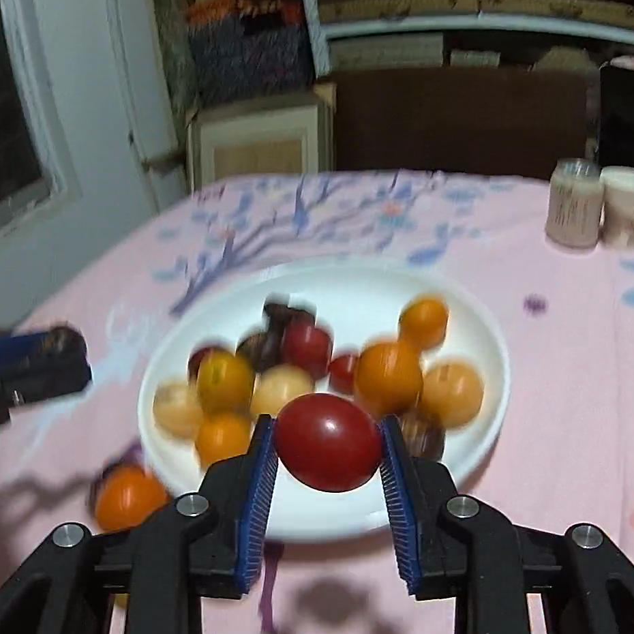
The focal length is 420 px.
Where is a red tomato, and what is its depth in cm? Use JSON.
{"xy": [327, 442], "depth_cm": 10.7}
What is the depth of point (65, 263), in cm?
126.0
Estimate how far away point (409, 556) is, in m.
0.066
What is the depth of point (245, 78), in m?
1.461
